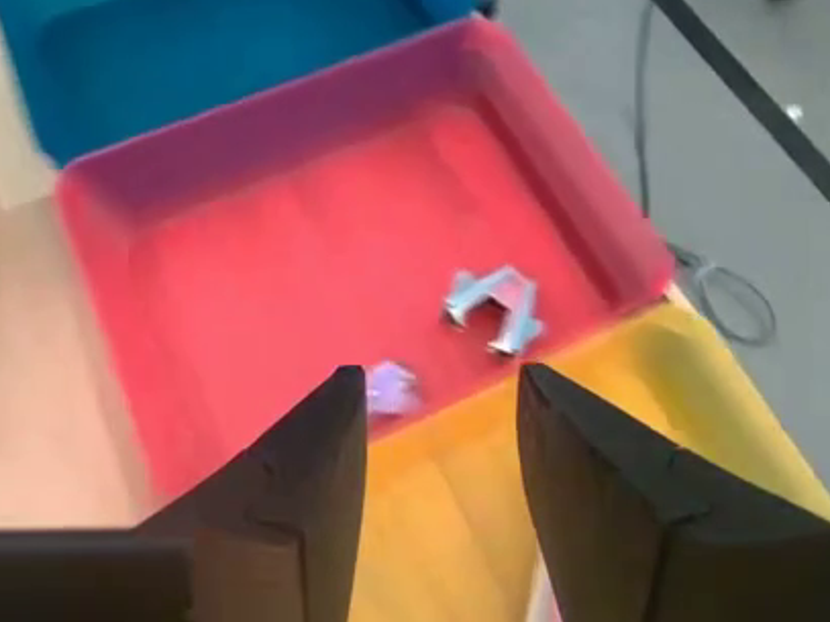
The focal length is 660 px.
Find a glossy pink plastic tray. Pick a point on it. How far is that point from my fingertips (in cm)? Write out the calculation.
Where the fingertips would meet: at (448, 392), depth ≈ 10.9 cm
Glossy pink plastic tray: at (278, 225), depth ≈ 38.5 cm
Ahead = object depth − fingertip depth = 38.5 − 10.9 = 27.6 cm
Right of the fingertips ≈ -7.2 cm
Down from the fingertips ≈ -5.0 cm
Straight-line distance = √(ahead² + right² + down²) = √(27.6² + (-7.2)² + (-5.0)²) = 29.0 cm
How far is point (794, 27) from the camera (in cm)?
157.1
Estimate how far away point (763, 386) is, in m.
1.222
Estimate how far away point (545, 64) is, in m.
1.504
